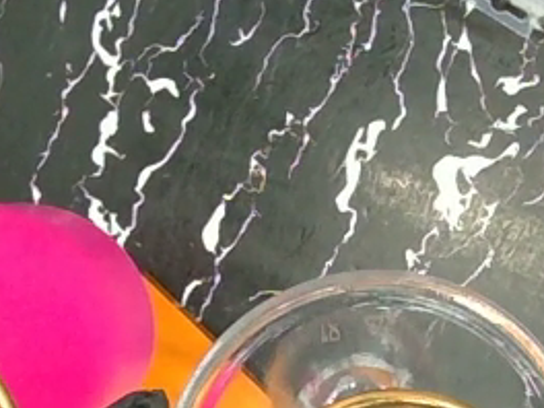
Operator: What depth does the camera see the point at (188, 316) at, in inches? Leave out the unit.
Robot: 18.3
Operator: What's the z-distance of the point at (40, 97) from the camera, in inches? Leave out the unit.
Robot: 19.1
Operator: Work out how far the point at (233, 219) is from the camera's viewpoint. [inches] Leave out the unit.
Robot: 19.0
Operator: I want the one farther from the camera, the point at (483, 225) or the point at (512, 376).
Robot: point at (483, 225)
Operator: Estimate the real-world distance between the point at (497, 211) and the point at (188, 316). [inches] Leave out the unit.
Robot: 6.9
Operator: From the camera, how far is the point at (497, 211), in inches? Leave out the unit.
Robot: 18.8
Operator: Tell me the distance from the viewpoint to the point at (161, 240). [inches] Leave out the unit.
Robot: 19.0
